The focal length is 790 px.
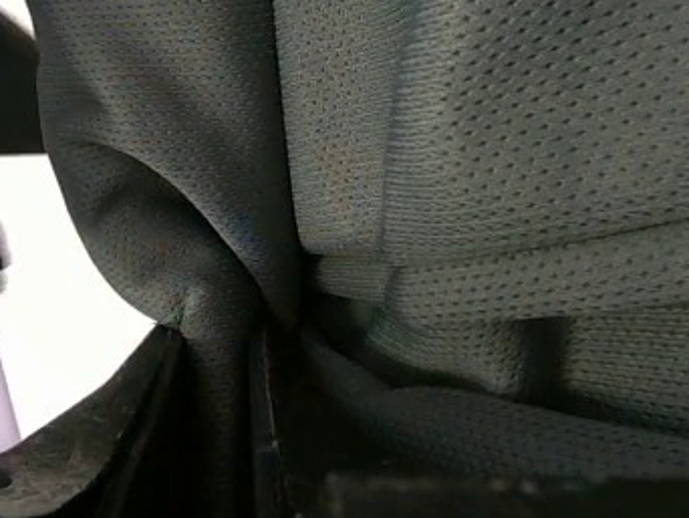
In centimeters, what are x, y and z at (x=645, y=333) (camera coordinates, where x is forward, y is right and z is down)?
(8.5, 3.0, 0.8)

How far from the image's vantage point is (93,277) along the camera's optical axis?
0.898 feet

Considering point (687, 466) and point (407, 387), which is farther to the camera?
point (407, 387)

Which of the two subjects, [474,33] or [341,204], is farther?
[341,204]

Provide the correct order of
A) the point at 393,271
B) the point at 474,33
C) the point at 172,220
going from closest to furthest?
the point at 474,33 → the point at 393,271 → the point at 172,220

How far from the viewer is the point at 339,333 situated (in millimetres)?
127

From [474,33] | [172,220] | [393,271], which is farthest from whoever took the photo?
[172,220]

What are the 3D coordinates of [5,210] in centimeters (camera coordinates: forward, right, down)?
(38.7, -17.3, -2.5)

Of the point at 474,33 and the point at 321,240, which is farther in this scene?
the point at 321,240

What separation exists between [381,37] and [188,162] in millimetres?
37

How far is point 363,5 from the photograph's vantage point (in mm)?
98

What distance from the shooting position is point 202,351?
123 millimetres

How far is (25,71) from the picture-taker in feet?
0.53

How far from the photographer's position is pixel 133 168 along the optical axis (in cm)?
12.1

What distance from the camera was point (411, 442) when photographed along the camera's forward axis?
0.10m

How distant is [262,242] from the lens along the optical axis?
12.2 centimetres

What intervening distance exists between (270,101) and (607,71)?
0.187 feet

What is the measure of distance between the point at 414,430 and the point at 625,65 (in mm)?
49

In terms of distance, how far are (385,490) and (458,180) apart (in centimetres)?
5.2

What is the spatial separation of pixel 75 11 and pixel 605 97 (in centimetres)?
7.9

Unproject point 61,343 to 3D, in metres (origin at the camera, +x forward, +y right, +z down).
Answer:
(0.353, -0.130, 0.039)

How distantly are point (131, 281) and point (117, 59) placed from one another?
3.5 centimetres

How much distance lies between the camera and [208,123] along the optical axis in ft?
0.38
